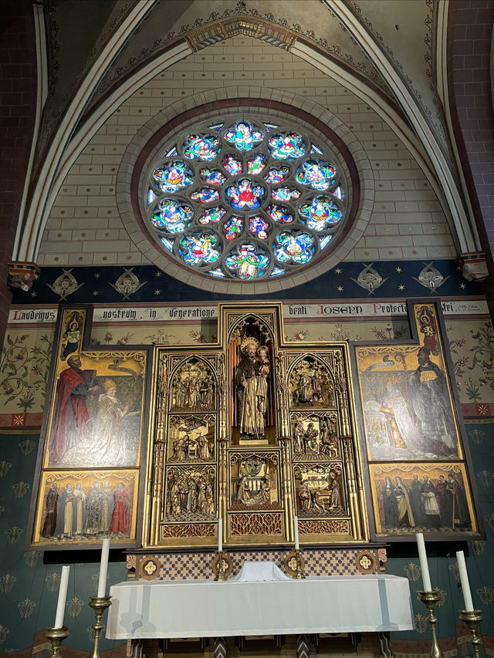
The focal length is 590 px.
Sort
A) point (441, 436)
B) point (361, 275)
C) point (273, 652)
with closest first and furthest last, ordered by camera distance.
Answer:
1. point (273, 652)
2. point (441, 436)
3. point (361, 275)

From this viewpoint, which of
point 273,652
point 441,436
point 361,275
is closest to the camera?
point 273,652

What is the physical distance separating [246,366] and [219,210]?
3236 millimetres

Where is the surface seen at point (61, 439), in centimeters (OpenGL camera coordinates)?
(-216, -128, -686)

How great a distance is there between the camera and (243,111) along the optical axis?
1004cm

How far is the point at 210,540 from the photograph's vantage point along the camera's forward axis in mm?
6391

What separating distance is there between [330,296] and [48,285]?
393 cm

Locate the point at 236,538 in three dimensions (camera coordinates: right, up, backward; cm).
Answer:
(-11, -226, -638)

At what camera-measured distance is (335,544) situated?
6160 mm

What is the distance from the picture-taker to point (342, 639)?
595 centimetres

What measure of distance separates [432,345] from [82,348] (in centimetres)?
439

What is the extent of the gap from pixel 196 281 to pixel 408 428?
345 cm

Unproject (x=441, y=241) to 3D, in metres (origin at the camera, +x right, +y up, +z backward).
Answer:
(2.82, 1.27, -8.55)

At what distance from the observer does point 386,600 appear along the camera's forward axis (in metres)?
5.07

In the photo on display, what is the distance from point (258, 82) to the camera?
1009cm

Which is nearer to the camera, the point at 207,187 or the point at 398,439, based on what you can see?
the point at 398,439

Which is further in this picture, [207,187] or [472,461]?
[207,187]

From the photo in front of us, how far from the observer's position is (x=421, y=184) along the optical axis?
907 centimetres

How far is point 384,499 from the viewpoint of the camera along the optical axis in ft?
21.9

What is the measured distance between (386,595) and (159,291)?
15.8ft

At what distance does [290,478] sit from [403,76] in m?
6.32

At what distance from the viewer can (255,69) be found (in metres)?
10.2

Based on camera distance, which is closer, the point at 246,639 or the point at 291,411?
the point at 246,639
